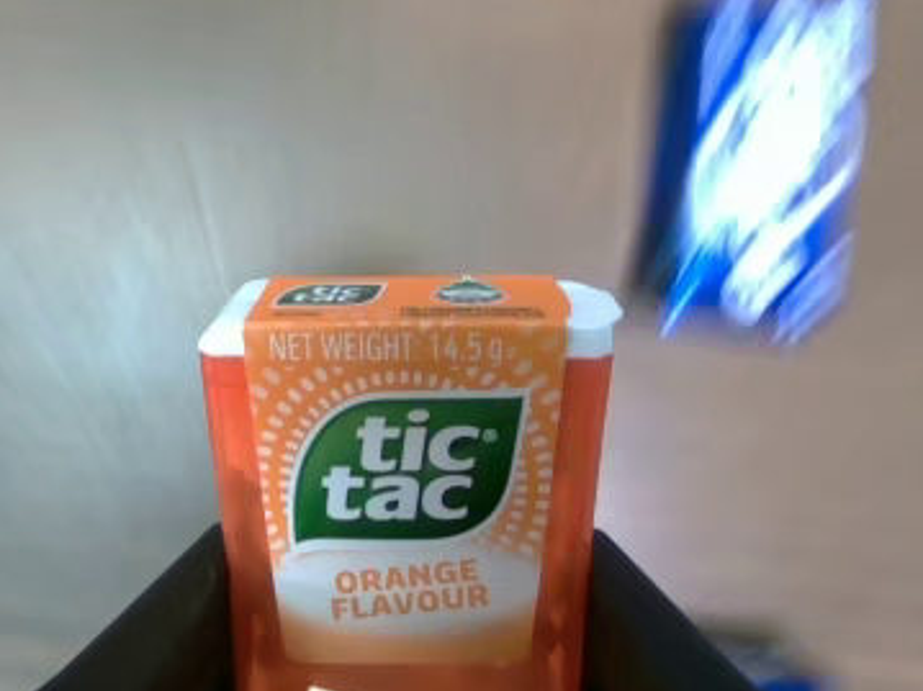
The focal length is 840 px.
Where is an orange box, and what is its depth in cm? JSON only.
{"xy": [404, 389], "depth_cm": 7.5}
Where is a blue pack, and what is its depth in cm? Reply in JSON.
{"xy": [749, 253], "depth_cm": 22.1}
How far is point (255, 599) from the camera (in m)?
0.08
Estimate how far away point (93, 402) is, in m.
0.20
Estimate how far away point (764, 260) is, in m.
0.22
